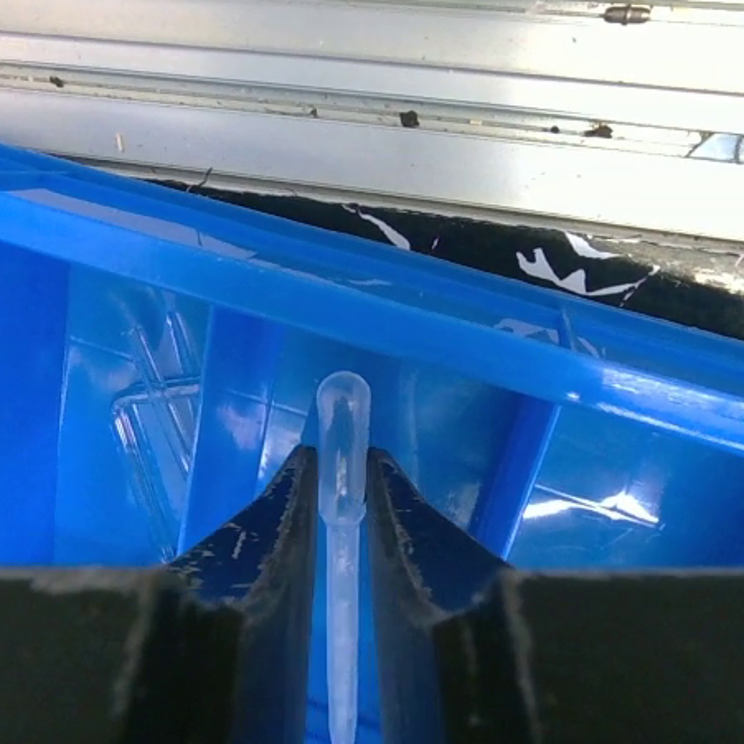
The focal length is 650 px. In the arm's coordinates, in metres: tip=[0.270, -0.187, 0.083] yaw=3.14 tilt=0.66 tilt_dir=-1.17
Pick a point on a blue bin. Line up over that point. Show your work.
Blue bin: at (75, 360)
Spot straight below the gripper: (405, 392)
Error right in the picture ≈ -0.124 m
Error up in the picture ≈ 0.005 m
Picture right, in the arm's axes = (cos(yaw), sin(yaw)) = (cos(3.14), sin(3.14)) = (-1.000, 0.002)
Picture up, in the arm's axes = (-sin(yaw), cos(yaw)) = (-0.002, -1.000)
Move = error right × picture right + error up × picture up = -0.124 × (-1.000, 0.002) + 0.005 × (-0.002, -1.000) = (0.124, -0.005) m
Goal = tip + move = (0.270, -0.187) + (0.124, -0.005) = (0.394, -0.192) m
Length of the move = √(0.124² + (-0.005)²) = 0.124 m
Lined up before moving (within 0.02 m)? 0.124 ≥ 0.02, so no
